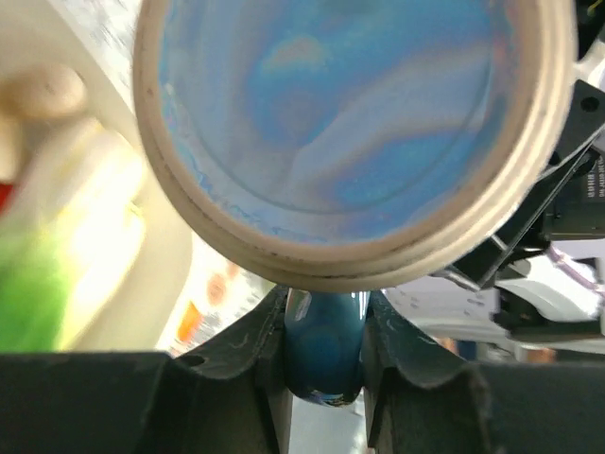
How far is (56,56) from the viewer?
9.95 inches

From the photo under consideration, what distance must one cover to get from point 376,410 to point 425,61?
0.070 meters

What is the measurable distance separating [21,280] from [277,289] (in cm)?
16.3

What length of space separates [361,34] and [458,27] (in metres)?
0.019

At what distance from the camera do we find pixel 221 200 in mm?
83

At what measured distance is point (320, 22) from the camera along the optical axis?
0.083 metres

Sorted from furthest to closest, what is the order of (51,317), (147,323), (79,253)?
1. (147,323)
2. (79,253)
3. (51,317)

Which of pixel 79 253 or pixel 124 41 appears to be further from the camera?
pixel 124 41

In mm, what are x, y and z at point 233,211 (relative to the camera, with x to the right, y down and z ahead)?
(-14, -3, 82)

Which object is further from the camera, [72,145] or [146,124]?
[72,145]

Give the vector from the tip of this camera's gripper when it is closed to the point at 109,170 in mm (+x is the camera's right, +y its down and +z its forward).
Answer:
(-131, -56, 117)

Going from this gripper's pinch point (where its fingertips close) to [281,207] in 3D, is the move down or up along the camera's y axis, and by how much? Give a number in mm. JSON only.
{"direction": "up", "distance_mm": 24}

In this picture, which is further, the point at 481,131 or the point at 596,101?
the point at 596,101

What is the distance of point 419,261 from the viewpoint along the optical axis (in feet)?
0.252

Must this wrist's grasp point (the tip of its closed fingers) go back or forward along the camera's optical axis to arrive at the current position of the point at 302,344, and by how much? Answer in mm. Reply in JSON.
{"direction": "back", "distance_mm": 46}

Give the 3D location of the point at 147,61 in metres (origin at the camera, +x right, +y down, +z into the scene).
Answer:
(-0.031, -0.033, 0.084)

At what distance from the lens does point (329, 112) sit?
83 mm

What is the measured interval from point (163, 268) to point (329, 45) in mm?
284

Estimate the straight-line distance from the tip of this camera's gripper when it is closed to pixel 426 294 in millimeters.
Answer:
912

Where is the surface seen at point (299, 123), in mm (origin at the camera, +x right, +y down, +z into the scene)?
(-1, -21, 85)

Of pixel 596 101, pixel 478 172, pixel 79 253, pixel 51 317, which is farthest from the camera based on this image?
pixel 79 253

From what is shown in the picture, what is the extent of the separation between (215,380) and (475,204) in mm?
56

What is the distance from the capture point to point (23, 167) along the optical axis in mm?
256

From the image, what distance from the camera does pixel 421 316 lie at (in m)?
1.000

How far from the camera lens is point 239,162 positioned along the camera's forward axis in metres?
0.085

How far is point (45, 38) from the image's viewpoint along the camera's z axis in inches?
9.63

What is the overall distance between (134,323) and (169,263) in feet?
0.169
